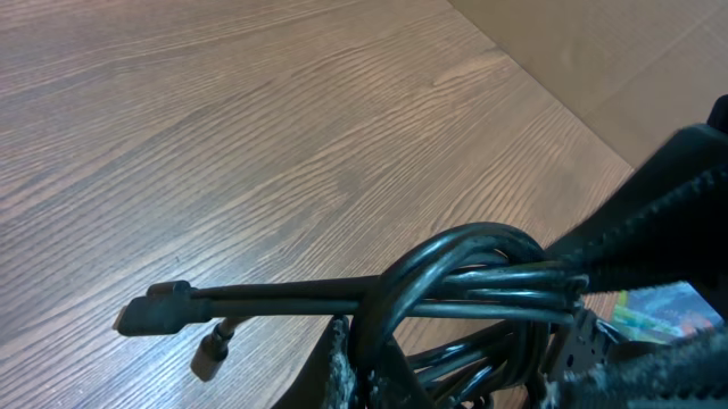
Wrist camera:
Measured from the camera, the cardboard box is 63.9cm away.
